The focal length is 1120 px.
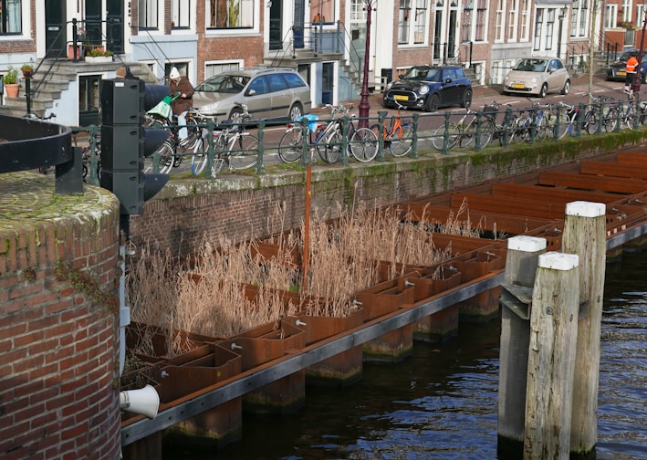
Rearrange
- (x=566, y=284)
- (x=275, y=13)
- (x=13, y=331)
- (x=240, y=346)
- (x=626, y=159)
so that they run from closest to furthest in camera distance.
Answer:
1. (x=13, y=331)
2. (x=566, y=284)
3. (x=240, y=346)
4. (x=626, y=159)
5. (x=275, y=13)

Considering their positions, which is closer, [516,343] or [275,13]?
[516,343]

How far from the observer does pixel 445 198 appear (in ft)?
61.5

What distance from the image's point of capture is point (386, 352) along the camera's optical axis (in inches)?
505

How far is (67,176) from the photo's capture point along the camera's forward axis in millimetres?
6648

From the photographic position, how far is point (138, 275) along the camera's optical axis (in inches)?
513

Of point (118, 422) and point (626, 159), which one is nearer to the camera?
point (118, 422)

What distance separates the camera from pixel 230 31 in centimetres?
3130

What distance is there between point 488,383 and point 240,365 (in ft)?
11.7

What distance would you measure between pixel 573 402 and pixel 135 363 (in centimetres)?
384

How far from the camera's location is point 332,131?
1819 cm

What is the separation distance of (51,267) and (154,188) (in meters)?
1.69

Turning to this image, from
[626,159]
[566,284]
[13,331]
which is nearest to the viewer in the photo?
[13,331]

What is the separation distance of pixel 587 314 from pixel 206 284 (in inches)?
193

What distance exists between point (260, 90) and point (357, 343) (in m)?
15.1

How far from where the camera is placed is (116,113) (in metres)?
7.02

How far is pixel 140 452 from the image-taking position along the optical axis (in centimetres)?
902

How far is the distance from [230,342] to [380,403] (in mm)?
2078

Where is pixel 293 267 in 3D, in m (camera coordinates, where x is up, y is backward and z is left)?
(-0.48, -14.02, 0.38)

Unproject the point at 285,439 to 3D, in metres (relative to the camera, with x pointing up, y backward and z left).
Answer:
(-2.00, -10.65, 0.37)

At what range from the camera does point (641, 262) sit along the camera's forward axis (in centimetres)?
1927

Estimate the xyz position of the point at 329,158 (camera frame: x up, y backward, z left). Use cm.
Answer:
(115, -1786, -10)
